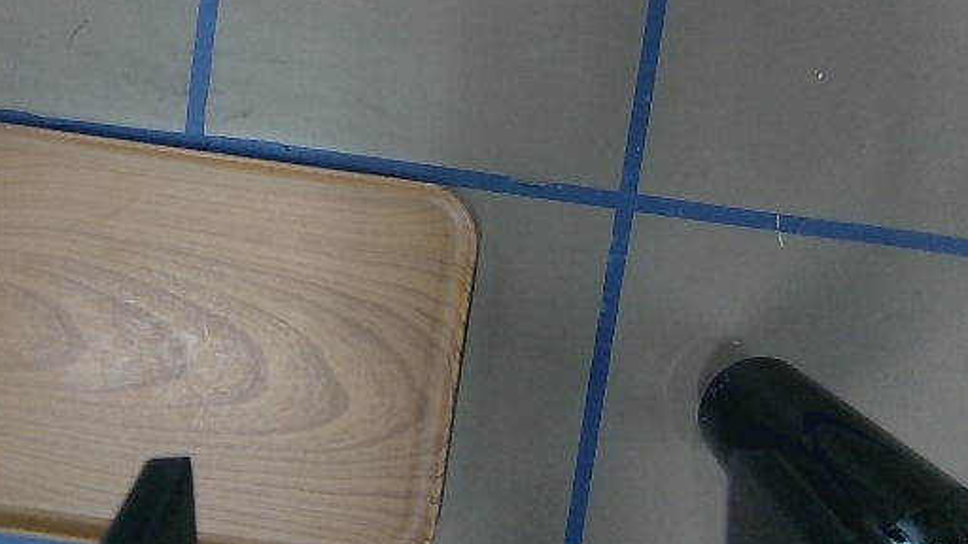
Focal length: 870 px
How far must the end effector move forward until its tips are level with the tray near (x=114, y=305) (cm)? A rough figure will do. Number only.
32

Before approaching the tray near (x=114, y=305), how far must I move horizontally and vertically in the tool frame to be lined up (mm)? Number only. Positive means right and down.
-164, 56

